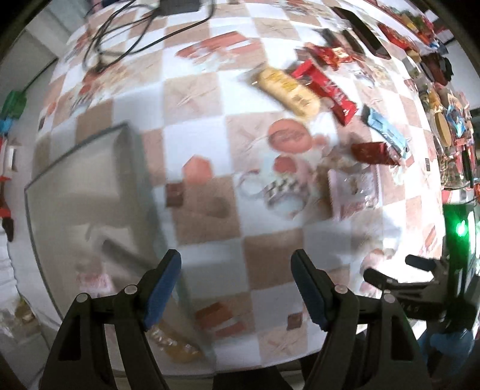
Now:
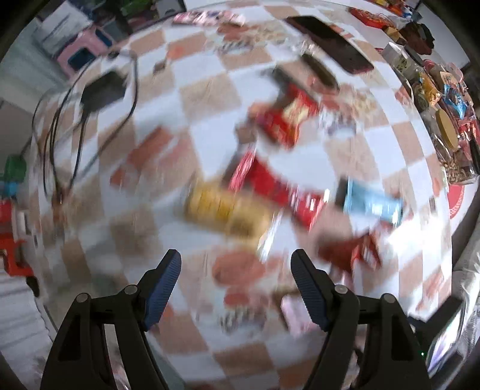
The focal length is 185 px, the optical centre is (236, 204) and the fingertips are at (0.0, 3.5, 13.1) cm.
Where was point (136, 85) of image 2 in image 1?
[212, 7]
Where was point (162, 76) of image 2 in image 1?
[236, 8]
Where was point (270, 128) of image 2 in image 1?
[320, 57]
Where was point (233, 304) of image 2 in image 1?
[281, 172]
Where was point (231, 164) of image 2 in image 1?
[291, 66]
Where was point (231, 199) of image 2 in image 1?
[294, 81]
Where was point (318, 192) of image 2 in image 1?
[352, 101]
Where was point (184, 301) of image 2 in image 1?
[230, 161]
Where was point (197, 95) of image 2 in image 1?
[267, 25]
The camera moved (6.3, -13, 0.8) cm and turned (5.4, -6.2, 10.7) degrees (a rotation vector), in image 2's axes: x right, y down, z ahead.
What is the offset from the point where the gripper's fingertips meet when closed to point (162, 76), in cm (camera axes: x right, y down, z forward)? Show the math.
Match in image 1: (236, 8)
Lens distortion: large, but it has little effect on this depth
With the camera's turn undone = (236, 8) rotated by (-5.4, 6.2, -10.7) degrees = (223, 44)
Shift in x = 223 − 162 = 61 px
Pixels from centre = 223 − 236 = -13 px
Depth = (focal length × move right − pixels from centre × move ahead) ÷ shift = (185 × 6.3 − (-13) × 0.8) ÷ 61 = (1165.5 − (-10.4)) ÷ 61 = 1175.9 ÷ 61 = 19.3 cm
Right of the camera ≈ -10.2 cm
Down from the camera ≈ -17.5 cm
Offset = (right, down, depth) − fingertips = (-10.2, -17.5, 19.3) − (0.0, 3.5, 13.1) = (-10.2, -21.0, 6.2) cm
Would closing now pinch that exact spot? no
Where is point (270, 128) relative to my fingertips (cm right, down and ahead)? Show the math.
Match in image 1: (320, 57)
Lens distortion: too large to triangulate
Depth ≈ 18.0 cm
Right of the camera ≈ 3.5 cm
Down from the camera ≈ -8.0 cm
Offset = (right, down, depth) − fingertips = (3.5, -8.0, 18.0) − (0.0, 3.5, 13.1) = (3.5, -11.5, 4.9) cm
Would closing now pinch that exact spot? no
